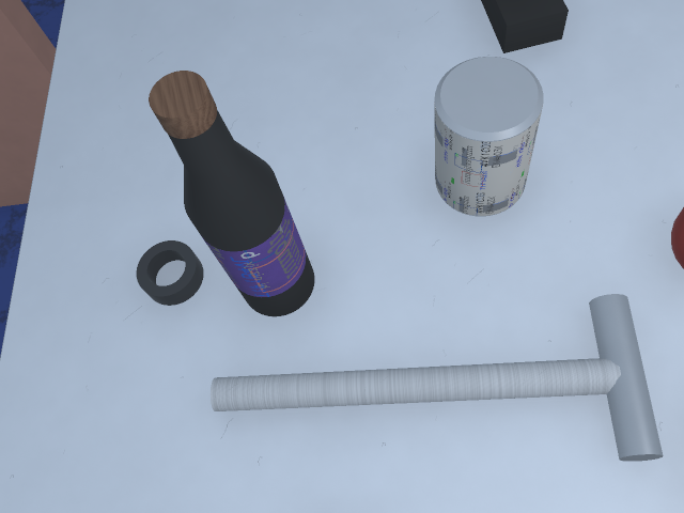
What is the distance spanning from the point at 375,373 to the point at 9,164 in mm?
1480

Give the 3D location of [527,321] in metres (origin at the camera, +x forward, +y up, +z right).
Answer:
(0.491, -0.048, 0.138)

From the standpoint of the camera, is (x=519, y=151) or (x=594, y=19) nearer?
(x=519, y=151)

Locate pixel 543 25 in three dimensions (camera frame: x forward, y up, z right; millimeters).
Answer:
(584, 205, 179)

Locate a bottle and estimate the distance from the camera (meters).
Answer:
[233,199], 0.380 meters

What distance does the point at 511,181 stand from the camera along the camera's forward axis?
1.612 feet

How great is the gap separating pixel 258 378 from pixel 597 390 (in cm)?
23.5

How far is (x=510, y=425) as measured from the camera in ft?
1.507

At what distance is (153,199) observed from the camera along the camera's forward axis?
58.5 cm

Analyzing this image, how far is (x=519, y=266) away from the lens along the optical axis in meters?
0.511

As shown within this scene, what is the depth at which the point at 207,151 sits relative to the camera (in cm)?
34.9

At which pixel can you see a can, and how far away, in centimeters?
[485, 134], 43.9 centimeters

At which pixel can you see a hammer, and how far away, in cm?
(481, 383), 45.0 cm

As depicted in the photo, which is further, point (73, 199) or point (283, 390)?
point (73, 199)

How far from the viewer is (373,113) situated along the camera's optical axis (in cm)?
59.5

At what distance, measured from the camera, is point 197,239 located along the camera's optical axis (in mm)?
561

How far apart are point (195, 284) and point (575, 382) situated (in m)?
0.296

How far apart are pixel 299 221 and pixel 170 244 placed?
0.108m

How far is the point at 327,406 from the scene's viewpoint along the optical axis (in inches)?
18.56

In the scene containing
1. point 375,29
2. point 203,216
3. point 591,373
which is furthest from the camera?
point 375,29
